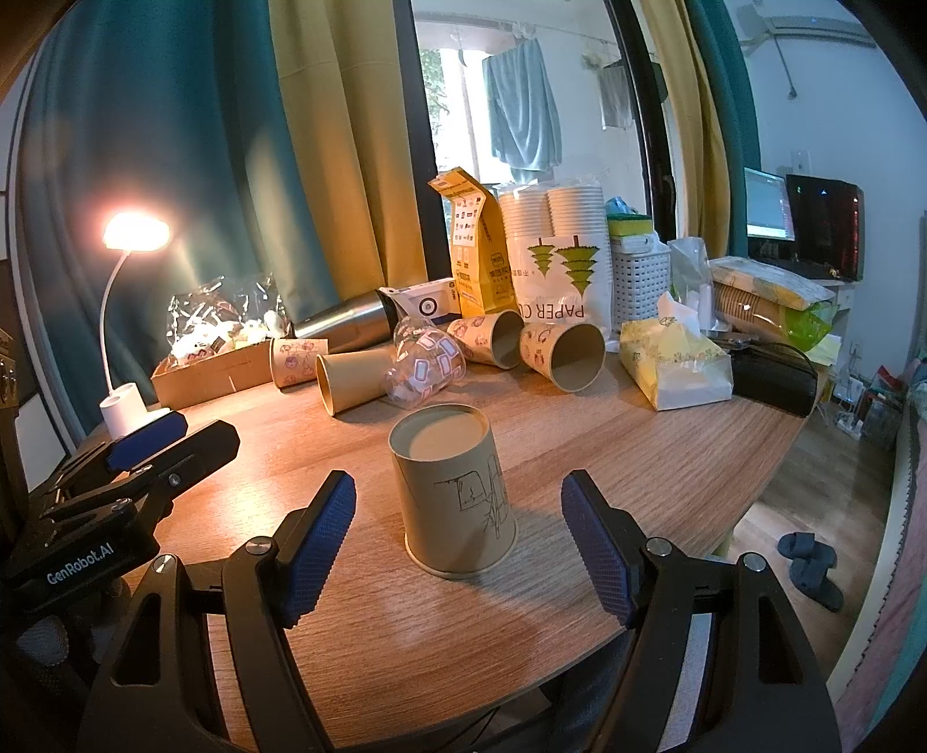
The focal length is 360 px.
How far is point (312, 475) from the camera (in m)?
0.290
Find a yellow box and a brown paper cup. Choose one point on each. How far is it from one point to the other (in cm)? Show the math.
Yellow box: at (481, 270), depth ≈ 50.1 cm
Brown paper cup: at (458, 519), depth ≈ 17.2 cm
Difference across the image ≈ 23.1 cm
Depth difference = 50.1 - 17.2 = 32.9 cm
Straight-line distance = sqrt(difference across the image^2 + depth difference^2) = sqrt(23.1^2 + 32.9^2) = 40.2 cm
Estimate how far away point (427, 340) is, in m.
0.387
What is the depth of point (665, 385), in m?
0.283
